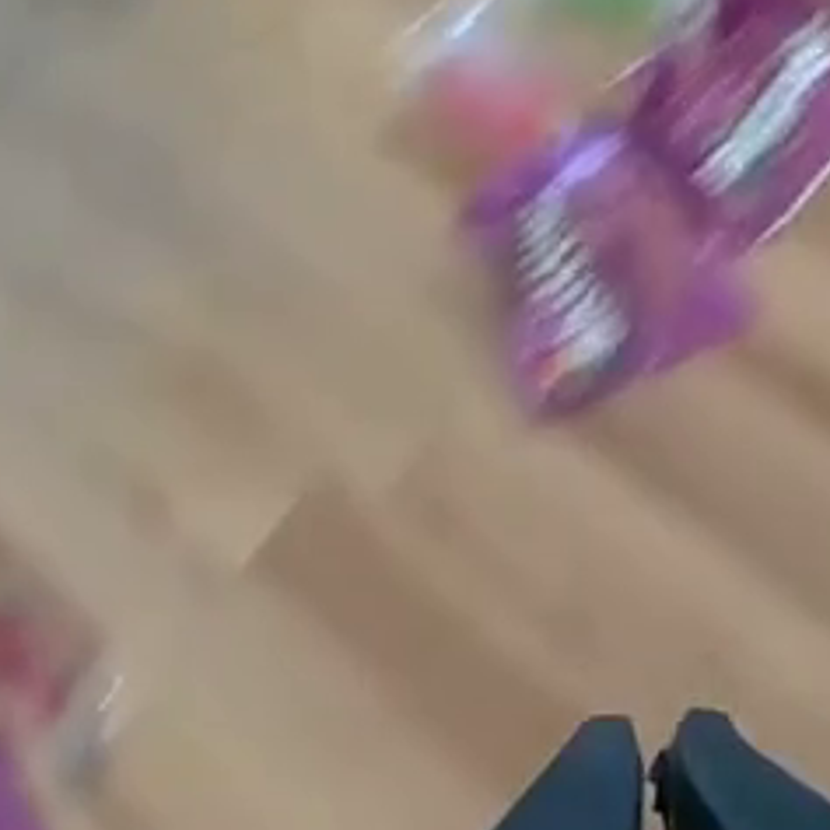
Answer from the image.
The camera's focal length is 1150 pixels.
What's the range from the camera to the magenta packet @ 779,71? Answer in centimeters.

34.0

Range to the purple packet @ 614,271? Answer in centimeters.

33.6

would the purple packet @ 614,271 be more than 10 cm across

No.

